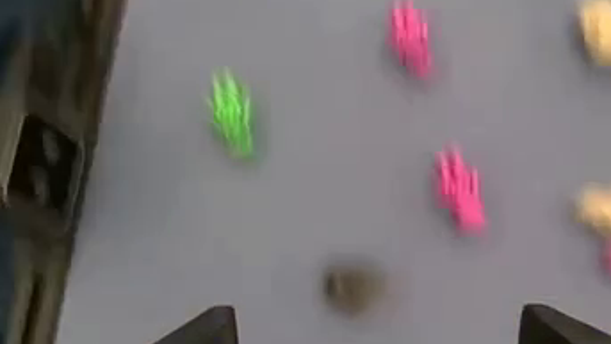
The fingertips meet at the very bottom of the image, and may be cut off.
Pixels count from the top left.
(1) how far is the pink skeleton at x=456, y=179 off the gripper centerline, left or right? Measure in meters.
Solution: 0.044 meters right
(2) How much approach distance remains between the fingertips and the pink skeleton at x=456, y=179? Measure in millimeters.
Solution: 142 millimeters
